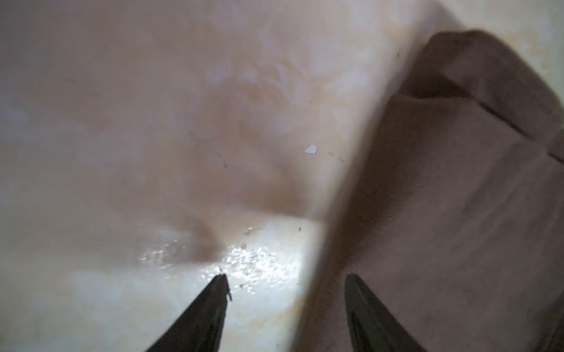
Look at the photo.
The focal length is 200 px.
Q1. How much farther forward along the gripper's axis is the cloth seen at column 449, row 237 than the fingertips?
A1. 1.0 in.

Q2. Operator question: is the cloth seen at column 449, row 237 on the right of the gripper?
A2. Yep.

